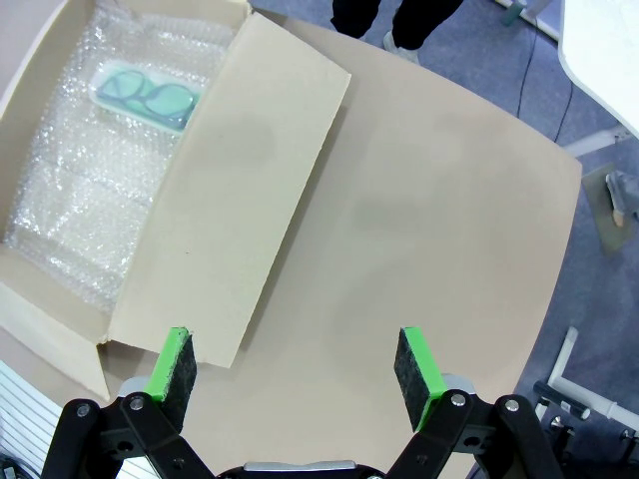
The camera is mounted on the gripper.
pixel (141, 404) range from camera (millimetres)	90
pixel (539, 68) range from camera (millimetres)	1312
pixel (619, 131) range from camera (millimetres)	571
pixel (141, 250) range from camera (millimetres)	288
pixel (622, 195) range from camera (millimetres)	1236
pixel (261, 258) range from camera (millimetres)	348
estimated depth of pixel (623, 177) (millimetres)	1231
